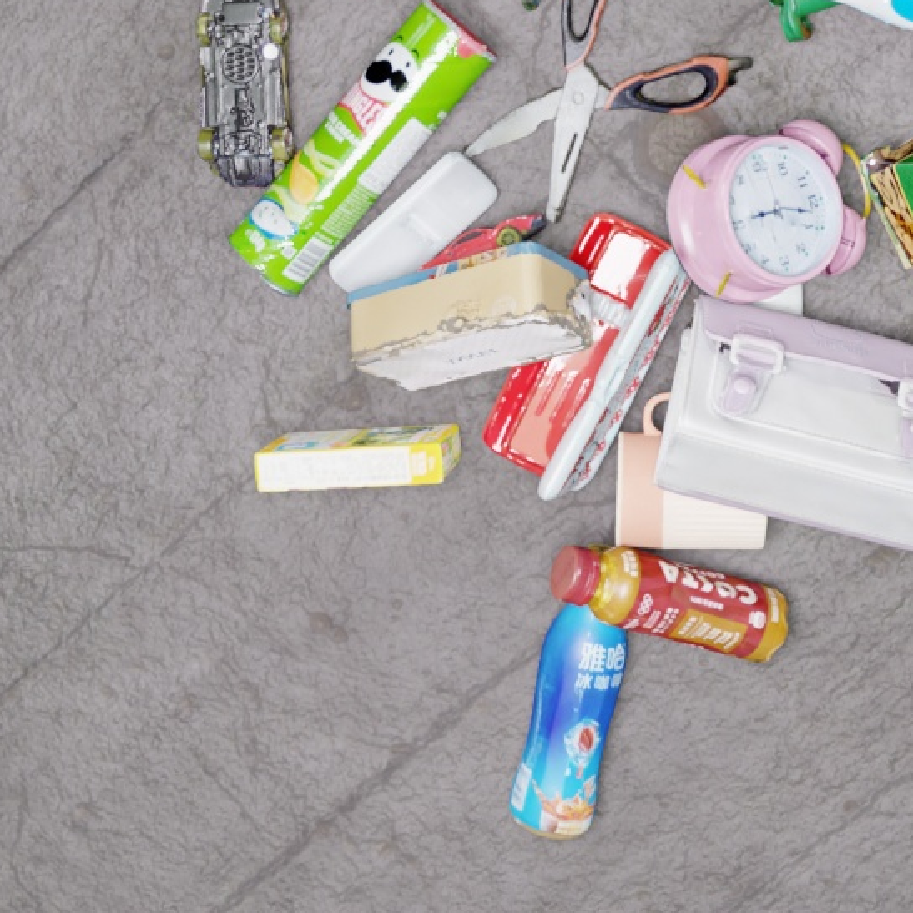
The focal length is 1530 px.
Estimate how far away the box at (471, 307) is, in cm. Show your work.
Endpoints: (349, 341), (586, 282)
Physical size ~ 17.4 cm
Size in pixels = sqrt((586 - 349)**2 + (341 - 282)**2) = 244 px
Depth = focal length * physical size / size in pixels = 1530 * 17.4 / 244 = 109.1 cm
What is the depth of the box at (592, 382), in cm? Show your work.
Endpoints: (668, 244), (539, 498)
Physical size ~ 20.6 cm
Size in pixels = sqrt((668 - 539)**2 + (498 - 244)**2) = 285 px
Depth = focal length * physical size / size in pixels = 1530 * 20.6 / 285 = 110.6 cm
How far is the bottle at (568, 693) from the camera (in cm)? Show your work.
Endpoints: (597, 549), (542, 835)
Physical size ~ 22.0 cm
Size in pixels = sqrt((597 - 542)**2 + (835 - 549)**2) = 291 px
Depth = focal length * physical size / size in pixels = 1530 * 22.0 / 291 = 115.7 cm
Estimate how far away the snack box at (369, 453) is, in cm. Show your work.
Endpoints: (254, 464), (460, 453)
Physical size ~ 15.4 cm
Size in pixels = sqrt((460 - 254)**2 + (464 - 453)**2) = 206 px
Depth = focal length * physical size / size in pixels = 1530 * 15.4 / 206 = 114.4 cm
